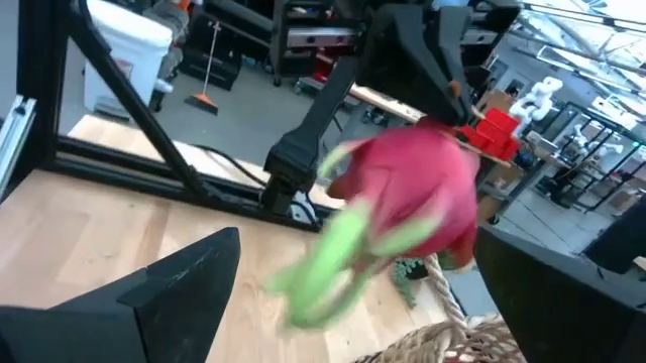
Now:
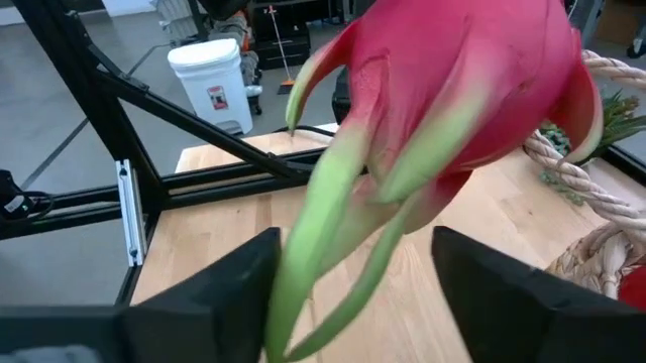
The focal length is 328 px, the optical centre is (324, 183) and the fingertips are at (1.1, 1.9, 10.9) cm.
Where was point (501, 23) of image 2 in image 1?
[455, 185]
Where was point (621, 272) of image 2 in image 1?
[445, 353]
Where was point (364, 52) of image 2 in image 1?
[377, 161]
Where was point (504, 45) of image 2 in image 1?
[452, 197]
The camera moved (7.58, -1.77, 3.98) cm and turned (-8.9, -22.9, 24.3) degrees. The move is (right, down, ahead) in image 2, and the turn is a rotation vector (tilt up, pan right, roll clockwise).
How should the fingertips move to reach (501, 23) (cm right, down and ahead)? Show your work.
In image 1: (455, 185)
Lens distortion: small
With the camera's turn undone = (455, 185) rotated by (8.9, 22.9, -24.3) degrees = (622, 21)
Parallax in x = 622 − 501 = 121 px
Pixels from centre = 622 − 324 = 298 px
Depth = (focal length × move right − pixels from centre × move ahead) ÷ parallax = (328 × 7.58 − 298 × 3.98) ÷ 121 = (2486.24 − 1186.04) ÷ 121 = 1300.2 ÷ 121 = 10.7 cm
Right of the camera = (x − centre x) × depth ÷ focal length = (501 − 324) × 10.7 ÷ 328 = 5.8 cm
Down from the camera = (y − centre y) × depth ÷ focal length = (23 − 183) × 10.7 ÷ 328 = -5.2 cm
From the fingertips = (right, down, depth) − fingertips = (5.8, -5.2, 10.7) − (1.1, 1.9, 10.9) = (4.7, -7.1, -0.2) cm
Between the fingers? no
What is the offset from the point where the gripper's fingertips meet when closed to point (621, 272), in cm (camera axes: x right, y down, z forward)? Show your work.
In image 1: (445, 353)
Lens distortion: small
With the camera's turn undone = (445, 353) rotated by (8.9, 22.9, -24.3) degrees = (685, 225)
Parallax in x = 685 − 621 = 64 px
Pixels from centre = 685 − 324 = 361 px
Depth = (focal length × move right − pixels from centre × move ahead) ÷ parallax = (328 × 7.58 − 361 × 3.98) ÷ 64 = (2486.24 − 1436.78) ÷ 64 = 1049.46 ÷ 64 = 16.4 cm
Right of the camera ≈ 15.0 cm
Down from the camera ≈ 4.5 cm
From the fingertips = (right, down, depth) − fingertips = (15.0, 4.5, 16.4) − (1.1, 1.9, 10.9) = (13.9, 2.6, 5.5) cm
Between the fingers? no
